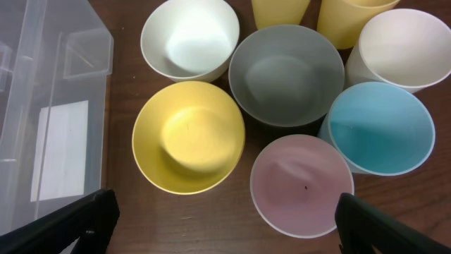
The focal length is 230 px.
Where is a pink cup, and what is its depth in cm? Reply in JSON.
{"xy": [301, 176], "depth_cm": 24.9}
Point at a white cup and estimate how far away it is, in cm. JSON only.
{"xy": [399, 56], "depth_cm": 23.7}
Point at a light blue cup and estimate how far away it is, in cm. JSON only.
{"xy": [378, 129], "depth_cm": 23.1}
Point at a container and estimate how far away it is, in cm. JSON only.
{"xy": [57, 39], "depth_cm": 26.5}
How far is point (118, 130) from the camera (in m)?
0.296
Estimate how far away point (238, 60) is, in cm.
26.1
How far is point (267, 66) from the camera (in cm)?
29.1
